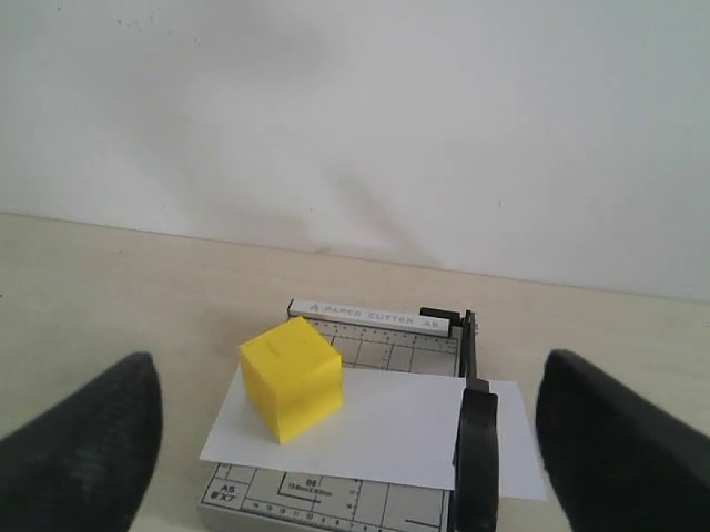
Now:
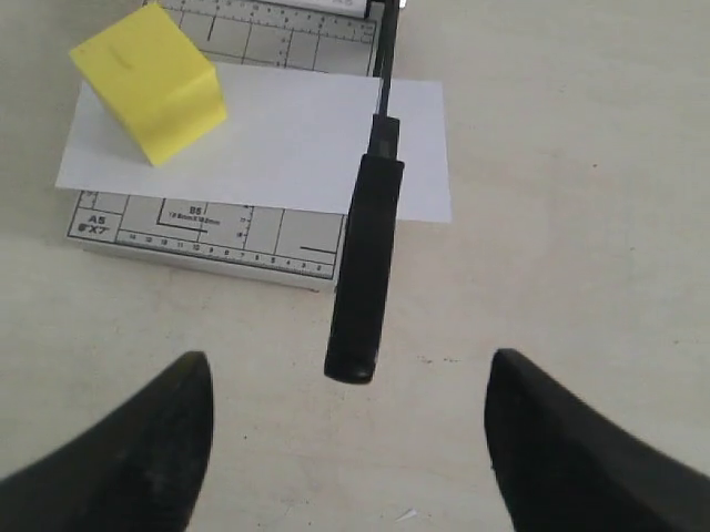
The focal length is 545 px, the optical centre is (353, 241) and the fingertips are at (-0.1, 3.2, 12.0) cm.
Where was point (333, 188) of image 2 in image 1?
[430, 464]
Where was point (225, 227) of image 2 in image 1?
[336, 499]
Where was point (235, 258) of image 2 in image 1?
[345, 528]
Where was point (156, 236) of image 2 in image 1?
[276, 505]
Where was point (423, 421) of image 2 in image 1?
out of view
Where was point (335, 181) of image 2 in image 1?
[431, 457]
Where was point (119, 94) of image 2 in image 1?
[271, 372]
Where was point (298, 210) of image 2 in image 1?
[402, 484]
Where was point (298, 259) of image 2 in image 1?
[404, 531]
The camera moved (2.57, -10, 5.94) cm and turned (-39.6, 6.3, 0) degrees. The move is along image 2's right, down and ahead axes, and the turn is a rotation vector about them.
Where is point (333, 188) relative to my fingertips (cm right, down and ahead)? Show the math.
In image 1: (430, 464)
Lens distortion: small
With the camera's turn undone = (430, 464) rotated by (39.6, -6.3, 0) degrees = (366, 70)
Parallax in y = 70 - 188 = -118 px
Pixels from centre = 70 - 241 = -171 px
Depth = (focal length × move down - pixels from centre × move ahead) / parallax = (545 × (-10) - (-171) × 5.94) / (-118) = (-5450 - (-1015.74)) / (-118) = -4434.26 / (-118) = 37.6 cm
Right of the camera = (x - centre x) × depth / focal length = (333 - 353) × 37.6 / 545 = -1.4 cm
Down from the camera = (y - centre y) × depth / focal length = (188 - 241) × 37.6 / 545 = -3.7 cm
Offset = (right, down, depth) - fingertips = (-1.4, -3.7, 37.6) - (-0.1, 3.2, 12.0) = (-1.3, -6.9, 25.6) cm
Between the fingers? no
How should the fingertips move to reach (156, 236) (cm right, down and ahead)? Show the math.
In image 1: (276, 505)
Lens distortion: small
With the camera's turn undone = (276, 505) rotated by (39.6, -6.3, 0) degrees = (220, 108)
Parallax in y = 108 - 236 = -128 px
Pixels from centre = 108 - 241 = -133 px
Depth = (focal length × move down - pixels from centre × move ahead) / parallax = (545 × (-10) - (-133) × 5.94) / (-128) = (-5450 - (-790.02)) / (-128) = -4659.98 / (-128) = 36.4 cm
Right of the camera ≈ -13.0 cm
Down from the camera ≈ -0.3 cm
Offset = (right, down, depth) - fingertips = (-13.0, -0.3, 36.4) - (-0.1, 3.2, 12.0) = (-12.9, -3.5, 24.4) cm
Between the fingers? no
